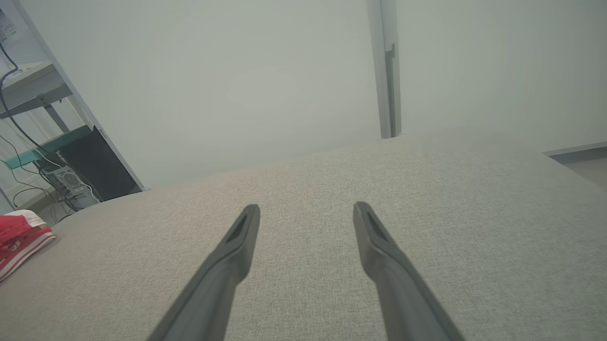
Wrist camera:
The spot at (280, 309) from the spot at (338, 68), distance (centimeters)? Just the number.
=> 66.7
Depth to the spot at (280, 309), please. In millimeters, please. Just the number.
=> 217
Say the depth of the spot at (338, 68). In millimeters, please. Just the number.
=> 679
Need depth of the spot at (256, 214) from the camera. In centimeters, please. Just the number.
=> 10.2
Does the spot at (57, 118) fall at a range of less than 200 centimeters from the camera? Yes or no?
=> yes
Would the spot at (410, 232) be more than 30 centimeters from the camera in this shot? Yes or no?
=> no
